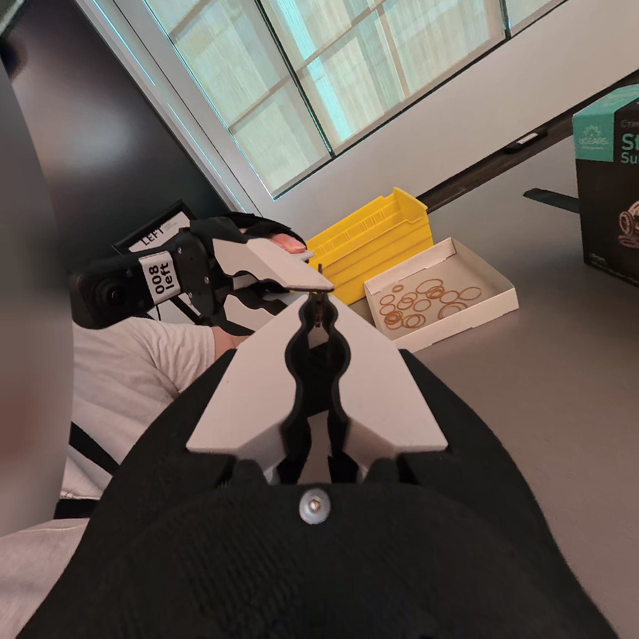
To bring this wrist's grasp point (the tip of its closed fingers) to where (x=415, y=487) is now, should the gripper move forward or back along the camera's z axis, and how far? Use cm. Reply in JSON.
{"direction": "back", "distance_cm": 10.0}

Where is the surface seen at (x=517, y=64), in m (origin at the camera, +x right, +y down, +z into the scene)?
(1.559, -2.007, 2.109)

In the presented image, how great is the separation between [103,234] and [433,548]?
1836mm

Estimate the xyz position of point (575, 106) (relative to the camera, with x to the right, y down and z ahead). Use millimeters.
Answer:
(2143, -1784, 2243)

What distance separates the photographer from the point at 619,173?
0.742 ft

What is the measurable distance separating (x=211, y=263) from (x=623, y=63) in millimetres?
3659

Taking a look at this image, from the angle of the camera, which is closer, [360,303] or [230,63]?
[360,303]

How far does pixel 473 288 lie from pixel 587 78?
3202mm

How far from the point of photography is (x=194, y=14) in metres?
2.016

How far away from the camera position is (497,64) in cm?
211.2

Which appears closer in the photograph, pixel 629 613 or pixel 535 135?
pixel 629 613

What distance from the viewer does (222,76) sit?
2216 mm

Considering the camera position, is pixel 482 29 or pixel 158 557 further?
pixel 482 29

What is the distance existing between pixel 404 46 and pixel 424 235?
2637 millimetres

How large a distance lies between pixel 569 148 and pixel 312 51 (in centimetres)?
247.2

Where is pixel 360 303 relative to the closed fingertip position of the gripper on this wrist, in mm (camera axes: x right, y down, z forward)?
(83, -19, 376)

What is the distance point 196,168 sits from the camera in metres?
1.236

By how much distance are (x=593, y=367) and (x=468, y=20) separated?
3039 millimetres

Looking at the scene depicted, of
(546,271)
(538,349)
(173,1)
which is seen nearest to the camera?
(538,349)

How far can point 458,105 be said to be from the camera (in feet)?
7.396

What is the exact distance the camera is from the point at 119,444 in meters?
0.325

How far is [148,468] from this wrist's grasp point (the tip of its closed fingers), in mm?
110

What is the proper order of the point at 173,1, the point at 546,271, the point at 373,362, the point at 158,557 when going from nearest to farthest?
the point at 158,557, the point at 373,362, the point at 546,271, the point at 173,1

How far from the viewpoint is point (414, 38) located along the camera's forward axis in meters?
2.083

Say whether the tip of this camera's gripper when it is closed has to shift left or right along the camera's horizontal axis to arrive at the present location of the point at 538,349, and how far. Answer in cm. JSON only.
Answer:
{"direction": "right", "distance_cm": 23.1}

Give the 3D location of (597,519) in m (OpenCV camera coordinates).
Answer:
(0.188, 0.134, 0.181)

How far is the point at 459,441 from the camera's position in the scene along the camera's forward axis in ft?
0.215
